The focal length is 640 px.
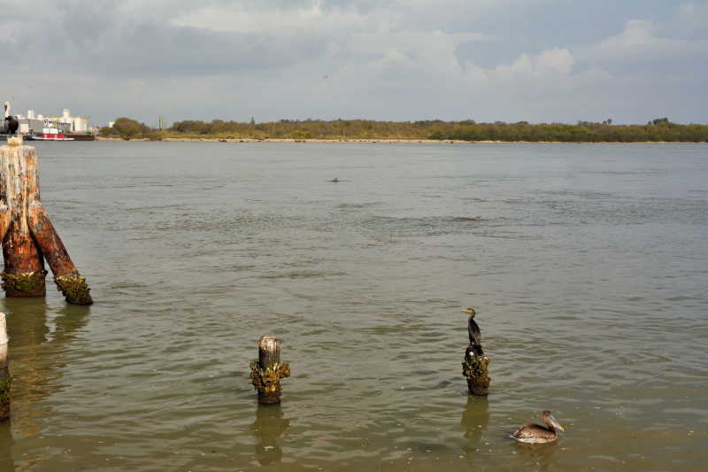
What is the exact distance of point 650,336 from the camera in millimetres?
11984

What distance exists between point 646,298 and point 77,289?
12590mm

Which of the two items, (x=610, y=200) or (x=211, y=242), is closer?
(x=211, y=242)

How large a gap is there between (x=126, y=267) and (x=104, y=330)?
5.79 metres

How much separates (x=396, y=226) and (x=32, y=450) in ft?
65.2

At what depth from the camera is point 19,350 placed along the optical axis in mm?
10758

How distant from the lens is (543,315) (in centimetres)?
1343

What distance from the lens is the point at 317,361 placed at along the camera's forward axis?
10.6 m

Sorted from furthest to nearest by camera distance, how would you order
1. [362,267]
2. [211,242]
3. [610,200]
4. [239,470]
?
[610,200] > [211,242] > [362,267] > [239,470]

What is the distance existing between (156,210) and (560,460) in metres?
26.1

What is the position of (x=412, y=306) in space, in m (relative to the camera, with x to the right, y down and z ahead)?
(1.27, 1.53, 13.94)

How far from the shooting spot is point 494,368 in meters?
10.3

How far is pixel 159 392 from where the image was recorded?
9.18m

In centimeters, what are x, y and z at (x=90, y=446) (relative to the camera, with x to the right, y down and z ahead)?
(-312, 250, 764)

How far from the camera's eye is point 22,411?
27.7 feet

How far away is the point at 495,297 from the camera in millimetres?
14891

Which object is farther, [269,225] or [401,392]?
[269,225]

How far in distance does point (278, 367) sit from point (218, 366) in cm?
194

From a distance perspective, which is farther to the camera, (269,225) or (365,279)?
(269,225)

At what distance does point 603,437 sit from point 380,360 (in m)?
3.72

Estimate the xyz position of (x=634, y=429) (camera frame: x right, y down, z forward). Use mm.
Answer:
(3635, 2496, 8336)

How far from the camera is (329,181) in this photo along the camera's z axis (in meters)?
50.1

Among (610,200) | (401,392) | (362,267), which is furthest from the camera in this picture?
(610,200)
